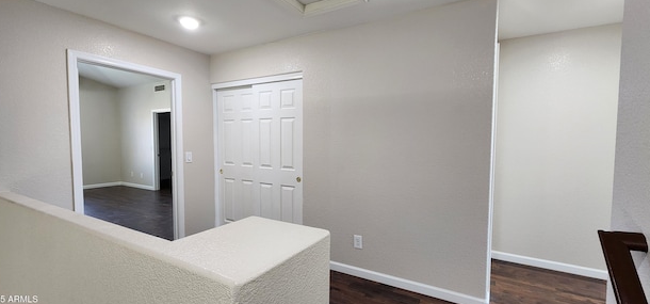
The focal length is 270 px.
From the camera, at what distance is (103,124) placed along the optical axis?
6715 millimetres

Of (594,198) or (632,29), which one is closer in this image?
(632,29)

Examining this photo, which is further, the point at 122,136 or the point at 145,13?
the point at 122,136

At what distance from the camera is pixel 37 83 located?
2043 millimetres

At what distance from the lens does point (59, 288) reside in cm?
124

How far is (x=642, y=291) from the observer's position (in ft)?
2.10

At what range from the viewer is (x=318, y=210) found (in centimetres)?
269

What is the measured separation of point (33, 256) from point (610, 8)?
13.5 ft

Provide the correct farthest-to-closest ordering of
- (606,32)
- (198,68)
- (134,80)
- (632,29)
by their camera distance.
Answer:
(134,80), (198,68), (606,32), (632,29)

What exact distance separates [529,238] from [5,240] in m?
4.18

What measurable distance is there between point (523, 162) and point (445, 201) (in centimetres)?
128

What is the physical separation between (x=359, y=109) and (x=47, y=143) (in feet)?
8.22

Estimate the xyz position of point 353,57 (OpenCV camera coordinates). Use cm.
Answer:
(25, -85, 243)

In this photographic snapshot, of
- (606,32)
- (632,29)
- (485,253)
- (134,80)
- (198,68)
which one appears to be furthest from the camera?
(134,80)

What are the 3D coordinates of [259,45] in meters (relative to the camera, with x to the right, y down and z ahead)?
(-0.72, -1.17, 2.97)

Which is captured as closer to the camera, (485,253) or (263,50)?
(485,253)

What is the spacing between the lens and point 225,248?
0.78 meters

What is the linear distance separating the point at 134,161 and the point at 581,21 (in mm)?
8421

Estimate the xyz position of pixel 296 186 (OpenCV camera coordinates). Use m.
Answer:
(-0.30, 0.36, 2.84)

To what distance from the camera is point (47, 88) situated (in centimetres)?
209

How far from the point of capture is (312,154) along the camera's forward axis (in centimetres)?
270

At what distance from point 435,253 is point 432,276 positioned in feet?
0.65

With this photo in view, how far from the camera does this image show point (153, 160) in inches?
253
